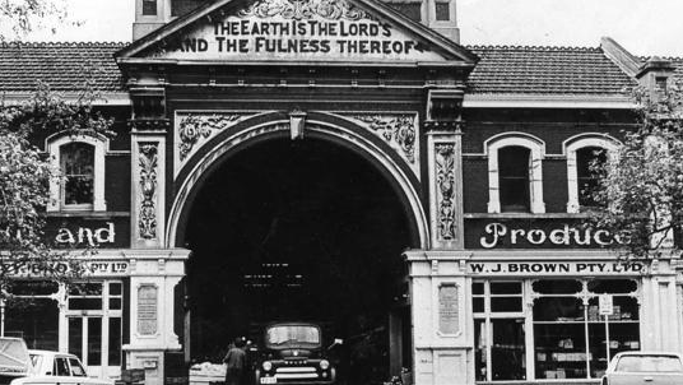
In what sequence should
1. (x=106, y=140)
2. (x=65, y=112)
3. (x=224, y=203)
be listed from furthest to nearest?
(x=224, y=203)
(x=106, y=140)
(x=65, y=112)

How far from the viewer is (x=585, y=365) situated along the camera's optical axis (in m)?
28.5

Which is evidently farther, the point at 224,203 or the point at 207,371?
the point at 224,203

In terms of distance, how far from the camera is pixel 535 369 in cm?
2832

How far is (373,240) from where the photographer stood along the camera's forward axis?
1315 inches

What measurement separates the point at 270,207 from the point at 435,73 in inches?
345

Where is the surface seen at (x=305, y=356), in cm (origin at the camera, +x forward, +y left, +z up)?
(2562, 84, -376)

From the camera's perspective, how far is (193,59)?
2753 cm

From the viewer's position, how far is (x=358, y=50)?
28.1 metres

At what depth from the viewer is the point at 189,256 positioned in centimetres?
2747

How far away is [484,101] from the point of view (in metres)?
28.5

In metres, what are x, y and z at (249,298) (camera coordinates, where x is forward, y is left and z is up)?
(36.13, 3.00, -3.46)

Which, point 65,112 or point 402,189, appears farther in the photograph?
point 402,189

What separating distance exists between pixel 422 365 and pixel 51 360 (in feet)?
32.6

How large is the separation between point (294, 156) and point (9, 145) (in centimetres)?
1273

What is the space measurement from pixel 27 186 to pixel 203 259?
1397 centimetres

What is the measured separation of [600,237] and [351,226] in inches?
341

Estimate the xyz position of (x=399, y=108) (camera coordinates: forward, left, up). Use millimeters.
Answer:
(28333, -1474, 2123)

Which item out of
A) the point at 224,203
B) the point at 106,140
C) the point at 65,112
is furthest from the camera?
the point at 224,203

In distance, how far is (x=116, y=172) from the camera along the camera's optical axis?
2769 cm

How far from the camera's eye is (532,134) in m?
28.9

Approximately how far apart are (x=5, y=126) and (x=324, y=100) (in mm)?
8955

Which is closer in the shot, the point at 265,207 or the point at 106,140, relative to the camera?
the point at 106,140
